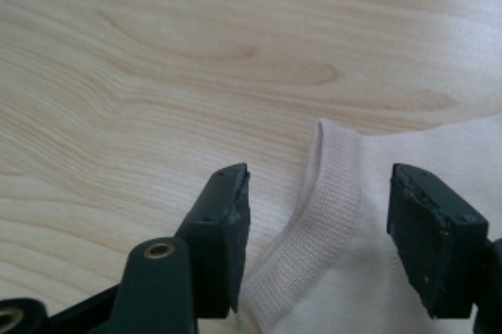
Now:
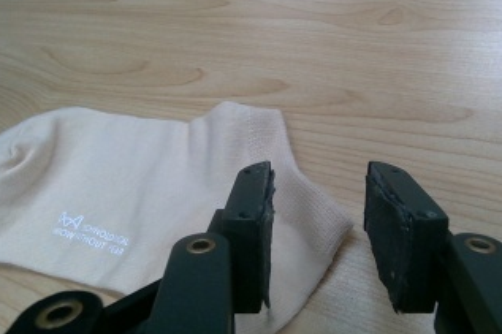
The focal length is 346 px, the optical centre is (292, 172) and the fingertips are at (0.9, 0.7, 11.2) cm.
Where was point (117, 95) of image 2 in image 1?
[224, 90]
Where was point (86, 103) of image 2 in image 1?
[182, 96]
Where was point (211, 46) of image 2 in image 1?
[338, 37]
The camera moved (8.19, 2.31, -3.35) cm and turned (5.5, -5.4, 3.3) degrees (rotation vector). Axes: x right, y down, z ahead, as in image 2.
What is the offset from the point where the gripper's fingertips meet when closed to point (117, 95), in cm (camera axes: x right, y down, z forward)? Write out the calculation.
Match in image 1: (224, 90)
Lens distortion: small
Corrected for the turn = (224, 90) rotated by (-5.5, 5.4, -3.3) degrees = (255, 128)
Parallax in x = 255 - 117 = 138 px
Pixels from centre = 255 - 292 = -37 px
Depth = (focal length * move right - pixels from centre * move ahead) / parallax = (346 * 8.19 - (-37) * (-3.35)) / 138 = (2833.74 - 123.95) / 138 = 2709.79 / 138 = 19.6 cm
Right of the camera = (x - centre x) * depth / focal length = (117 - 292) * 19.6 / 346 = -9.9 cm
Down from the camera = (y - centre y) * depth / focal length = (95 - 172) * 19.6 / 346 = -4.4 cm
From the fingertips = (right, down, depth) - fingertips = (-9.9, -4.4, 19.6) - (0.9, 0.7, 11.2) = (-10.8, -5.1, 8.4) cm
Would the fingertips close on that exact spot? no
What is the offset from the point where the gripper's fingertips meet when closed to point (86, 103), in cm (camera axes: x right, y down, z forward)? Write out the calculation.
Match in image 1: (182, 96)
Lens distortion: small
Corrected for the turn = (182, 96) rotated by (-5.5, 5.4, -3.3) degrees = (215, 137)
Parallax in x = 215 - 86 = 129 px
Pixels from centre = 215 - 292 = -77 px
Depth = (focal length * move right - pixels from centre * move ahead) / parallax = (346 * 8.19 - (-77) * (-3.35)) / 129 = (2833.74 - 257.95) / 129 = 2575.79 / 129 = 20.0 cm
Right of the camera ~ -12.1 cm
Down from the camera ~ -4.0 cm
From the fingertips = (right, down, depth) - fingertips = (-12.1, -4.0, 20.0) - (0.9, 0.7, 11.2) = (-13.0, -4.7, 8.8) cm
Would the fingertips close on that exact spot? no
